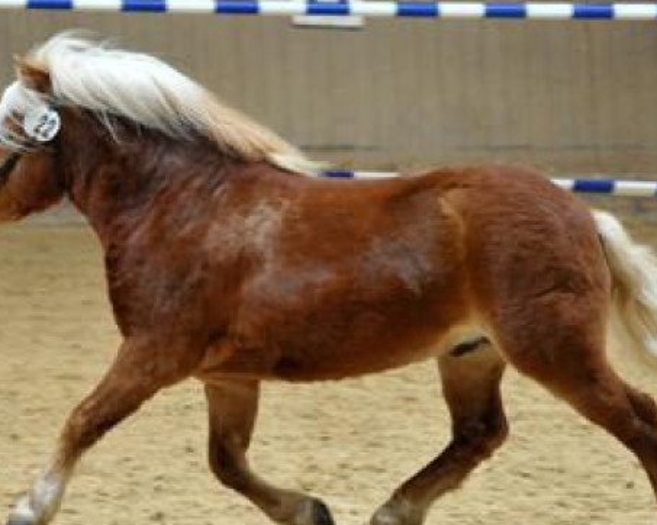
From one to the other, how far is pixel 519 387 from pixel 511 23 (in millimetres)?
12971

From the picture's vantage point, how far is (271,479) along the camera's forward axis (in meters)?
13.2

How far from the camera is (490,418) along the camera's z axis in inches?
448

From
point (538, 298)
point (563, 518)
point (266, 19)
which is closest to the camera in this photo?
point (538, 298)

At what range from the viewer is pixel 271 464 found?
13.6 m

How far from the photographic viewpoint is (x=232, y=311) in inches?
419

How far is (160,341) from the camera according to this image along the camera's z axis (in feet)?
34.8

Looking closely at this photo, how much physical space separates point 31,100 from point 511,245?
162 centimetres

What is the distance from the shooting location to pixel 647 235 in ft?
87.6

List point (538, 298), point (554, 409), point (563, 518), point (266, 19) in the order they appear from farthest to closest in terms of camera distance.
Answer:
point (266, 19)
point (554, 409)
point (563, 518)
point (538, 298)

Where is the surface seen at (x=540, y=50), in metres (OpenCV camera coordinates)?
(1.57, -1.58, 29.43)

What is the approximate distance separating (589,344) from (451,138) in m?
18.7

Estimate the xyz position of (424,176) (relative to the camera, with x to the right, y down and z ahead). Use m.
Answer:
(0.26, -0.23, 10.72)

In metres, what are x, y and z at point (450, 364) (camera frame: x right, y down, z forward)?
(0.35, 0.29, 11.42)

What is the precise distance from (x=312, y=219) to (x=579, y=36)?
1913cm

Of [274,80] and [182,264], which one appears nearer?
[182,264]

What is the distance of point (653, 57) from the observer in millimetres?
30277

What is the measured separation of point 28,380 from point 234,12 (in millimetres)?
1771

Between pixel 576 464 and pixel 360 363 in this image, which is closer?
pixel 360 363

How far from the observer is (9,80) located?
2643cm

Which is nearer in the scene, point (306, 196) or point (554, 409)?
point (306, 196)

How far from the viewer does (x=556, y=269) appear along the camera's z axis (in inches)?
405

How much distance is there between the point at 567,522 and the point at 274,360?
5.94 ft
